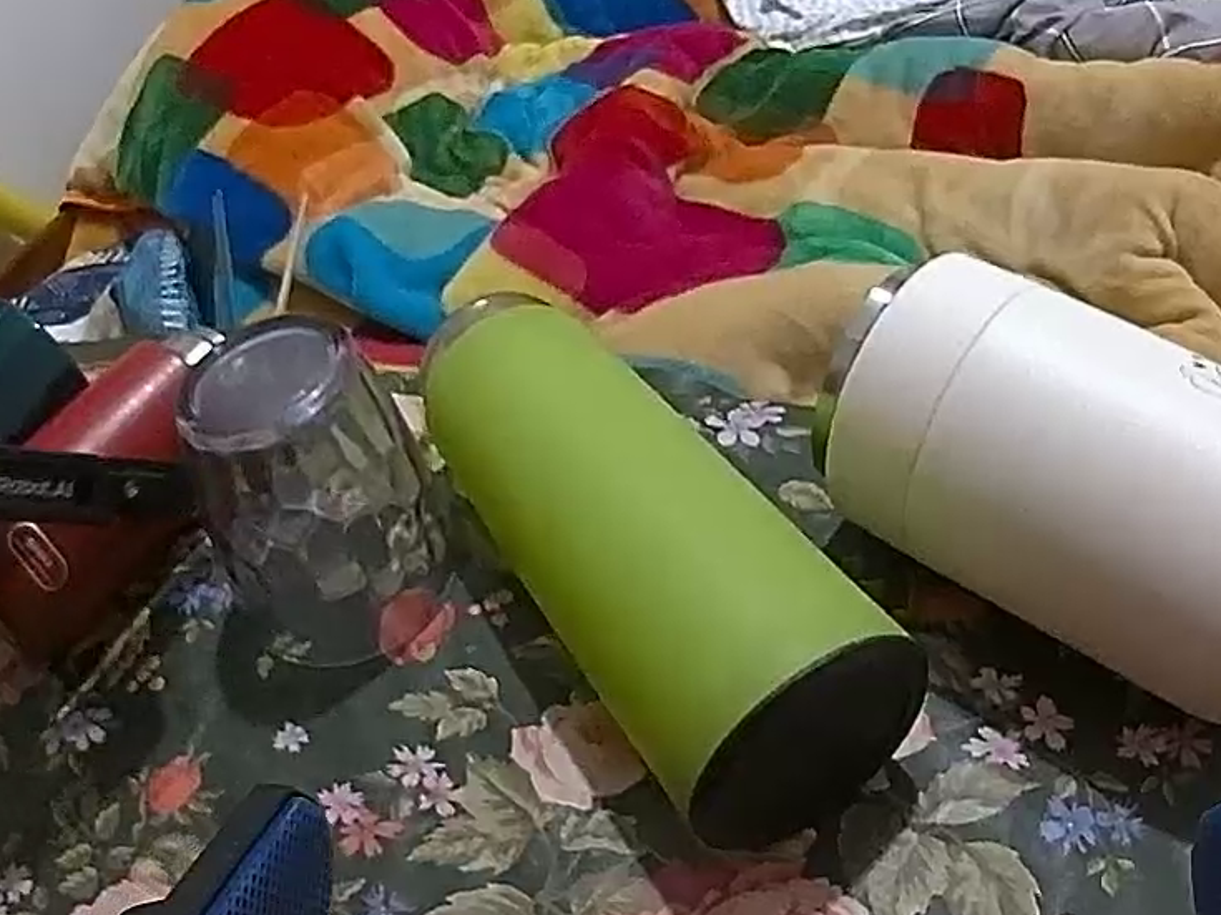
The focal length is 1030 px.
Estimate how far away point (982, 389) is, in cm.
24.4
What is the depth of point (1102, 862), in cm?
23.6
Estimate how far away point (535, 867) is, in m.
0.243
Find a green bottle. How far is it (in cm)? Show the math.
Location: (653, 563)
Edges: (565, 649), (742, 472)
Apparent size = sqrt((742 - 565)^2 + (649 - 472)^2) = 250 px
True size ≈ 6.2 cm
Depth = focal length * true size / apparent size = 1030 * 6.2 / 250 = 25.5 cm
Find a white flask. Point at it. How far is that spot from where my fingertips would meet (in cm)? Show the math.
Where the fingertips would meet: at (758, 797), depth ≈ 12.9 cm
White flask: at (1102, 480), depth ≈ 22.9 cm
Ahead = object depth - fingertip depth = 22.9 - 12.9 = 10.0 cm
Right of the fingertips ≈ 8.0 cm
Down from the fingertips ≈ -4.4 cm
Distance = sqrt(ahead^2 + right^2 + down^2) = sqrt(10.0^2 + 8.0^2 + (-4.4)^2) = 13.5 cm
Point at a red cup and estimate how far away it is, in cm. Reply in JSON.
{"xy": [44, 573], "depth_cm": 26.7}
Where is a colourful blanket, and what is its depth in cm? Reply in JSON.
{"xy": [786, 148], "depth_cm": 69.7}
